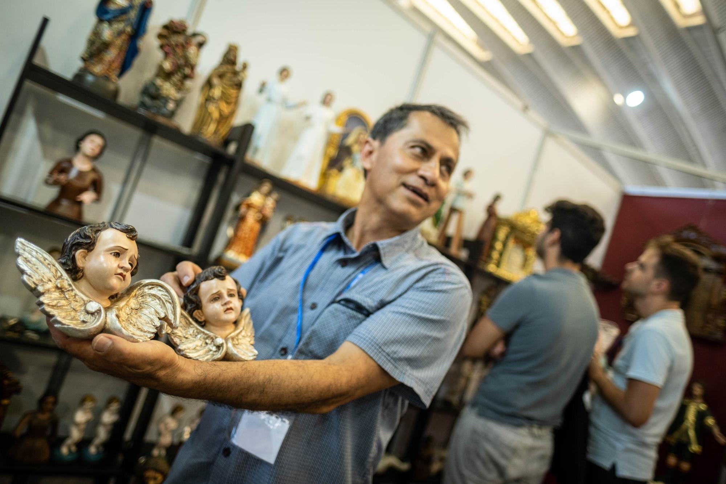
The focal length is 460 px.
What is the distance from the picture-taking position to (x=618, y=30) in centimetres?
335

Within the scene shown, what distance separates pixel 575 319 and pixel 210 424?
5.35 feet

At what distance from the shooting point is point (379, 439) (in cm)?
120

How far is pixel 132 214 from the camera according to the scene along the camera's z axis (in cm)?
212

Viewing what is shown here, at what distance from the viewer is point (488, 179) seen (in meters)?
3.76

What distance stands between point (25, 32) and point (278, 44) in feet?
3.70

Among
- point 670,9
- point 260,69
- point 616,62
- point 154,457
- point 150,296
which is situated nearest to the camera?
point 150,296

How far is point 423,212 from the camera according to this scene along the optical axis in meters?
1.33

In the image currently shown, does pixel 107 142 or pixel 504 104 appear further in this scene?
pixel 504 104

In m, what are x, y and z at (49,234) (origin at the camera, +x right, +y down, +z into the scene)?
(-1.31, -0.03, 1.94)

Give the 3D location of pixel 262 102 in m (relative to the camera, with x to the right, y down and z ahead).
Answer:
(-0.54, -0.75, 2.48)

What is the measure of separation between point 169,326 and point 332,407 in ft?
1.37

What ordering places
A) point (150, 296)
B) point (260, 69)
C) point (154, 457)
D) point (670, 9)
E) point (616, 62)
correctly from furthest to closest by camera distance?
point (616, 62) → point (670, 9) → point (260, 69) → point (154, 457) → point (150, 296)

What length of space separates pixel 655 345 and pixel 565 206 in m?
0.77

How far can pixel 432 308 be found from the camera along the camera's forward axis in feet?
3.69

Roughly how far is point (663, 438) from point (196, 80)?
365 centimetres

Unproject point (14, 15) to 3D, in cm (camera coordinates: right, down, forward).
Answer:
(-138, -90, 183)

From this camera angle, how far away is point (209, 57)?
2264mm

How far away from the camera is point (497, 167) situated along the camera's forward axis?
12.5ft

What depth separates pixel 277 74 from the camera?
8.18ft

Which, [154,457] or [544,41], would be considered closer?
[154,457]

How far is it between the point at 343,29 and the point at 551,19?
1.74 meters

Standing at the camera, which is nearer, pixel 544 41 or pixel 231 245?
pixel 231 245
